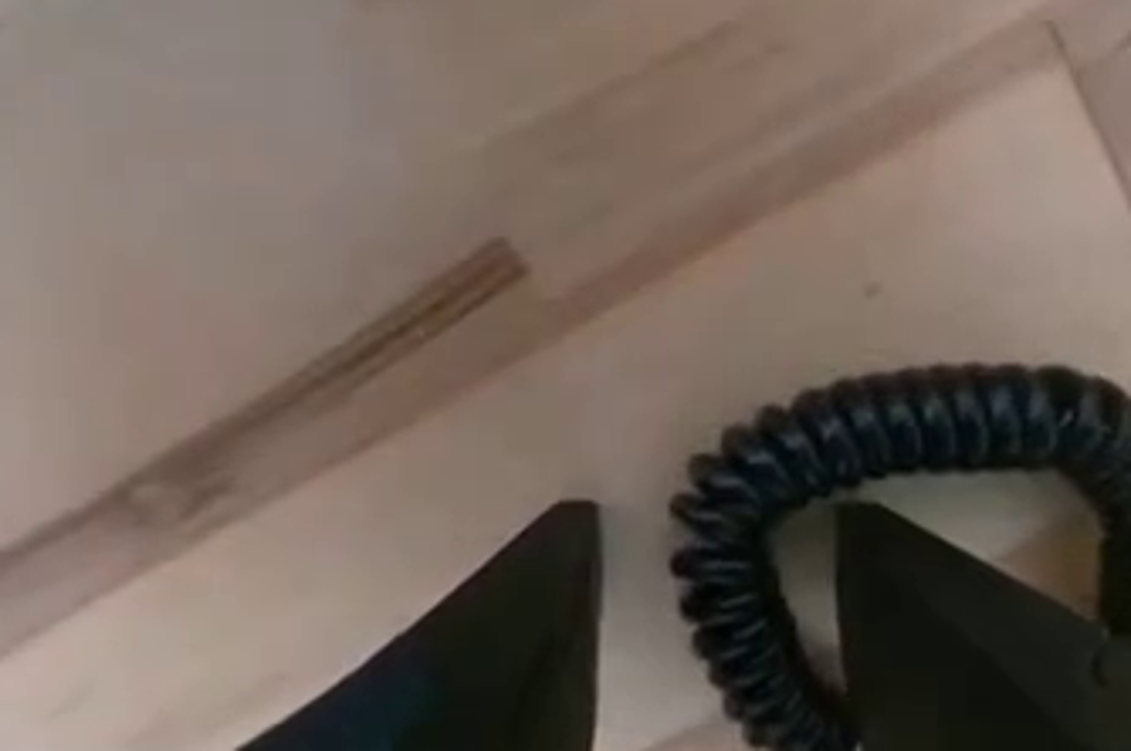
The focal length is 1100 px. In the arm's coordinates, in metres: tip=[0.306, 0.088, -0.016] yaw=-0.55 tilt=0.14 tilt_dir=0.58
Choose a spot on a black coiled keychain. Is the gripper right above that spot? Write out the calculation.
Black coiled keychain: at (939, 421)
Where the gripper would land: (723, 559)
Offset right in the image ~ 0.016 m
Offset up in the image ~ 0.017 m
Image right, in the arm's axes = (cos(yaw), sin(yaw)) = (cos(-0.55), sin(-0.55)) = (0.853, -0.523)
Image up, in the arm's axes = (-sin(yaw), cos(yaw)) = (0.523, 0.853)
Move = offset right * image right + offset up * image up = 0.016 * (0.853, -0.523) + 0.017 * (0.523, 0.853) = (0.023, 0.006) m
New position = tip + move = (0.306, 0.088) + (0.023, 0.006) = (0.329, 0.094) m
Length of the move = sqrt(0.023**2 + 0.006**2) = 0.024 m
Lined up (within 0.02 m)? 0.024 >= 0.02, so no
